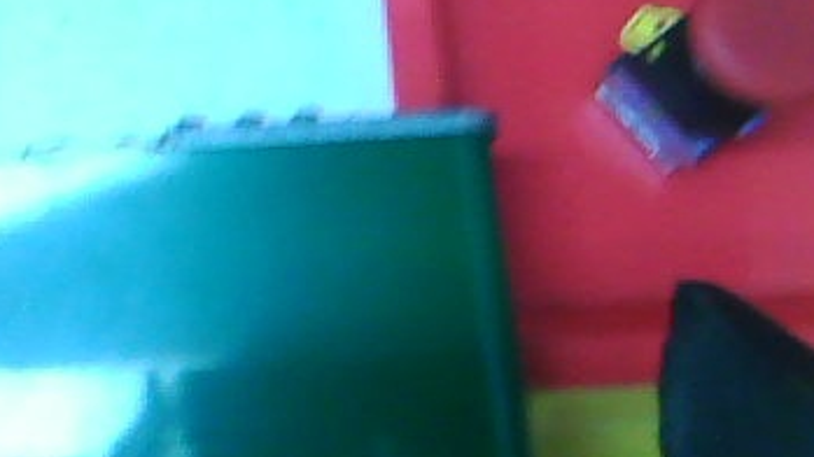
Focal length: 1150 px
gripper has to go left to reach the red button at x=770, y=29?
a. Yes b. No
b
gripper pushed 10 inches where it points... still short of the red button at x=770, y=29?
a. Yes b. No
b
